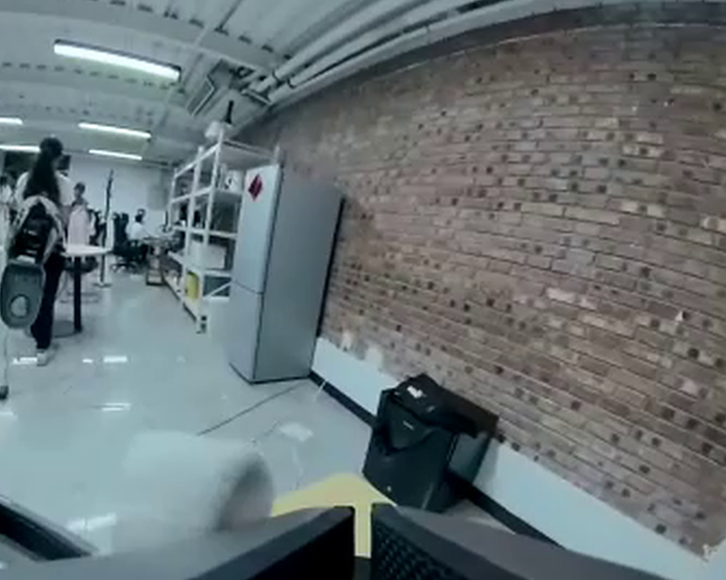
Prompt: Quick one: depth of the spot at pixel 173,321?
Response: Its depth is about 131.2 in.

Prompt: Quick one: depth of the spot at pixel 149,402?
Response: Its depth is about 68.2 in.

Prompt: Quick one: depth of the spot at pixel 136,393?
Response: Its depth is about 70.5 in.

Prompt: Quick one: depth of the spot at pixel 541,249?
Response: Its depth is about 55.0 in.

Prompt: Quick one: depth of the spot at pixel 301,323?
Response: Its depth is about 98.5 in.

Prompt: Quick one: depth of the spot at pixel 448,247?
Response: Its depth is about 70.8 in.

